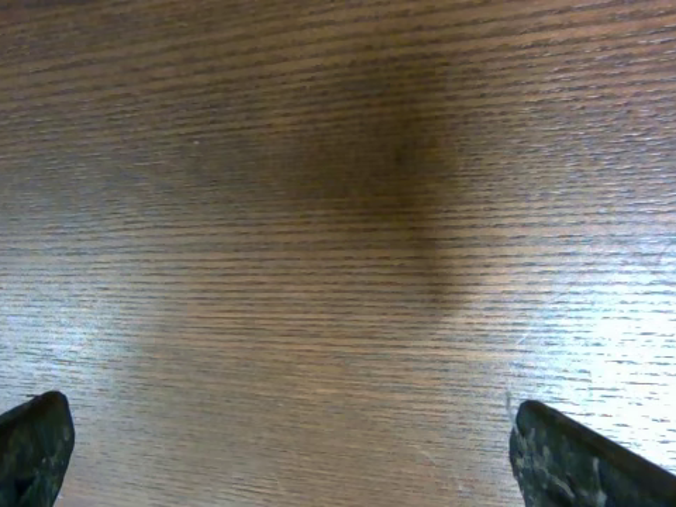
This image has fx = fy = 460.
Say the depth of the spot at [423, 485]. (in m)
About 0.144 m from the camera.
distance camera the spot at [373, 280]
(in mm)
124 mm from the camera.
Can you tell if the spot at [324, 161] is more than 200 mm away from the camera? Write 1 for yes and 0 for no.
0
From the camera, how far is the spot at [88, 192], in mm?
It's roughly 129 mm from the lens.
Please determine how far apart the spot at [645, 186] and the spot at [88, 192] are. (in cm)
Best guess: 14.4 cm.
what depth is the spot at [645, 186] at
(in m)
Around 0.107 m.
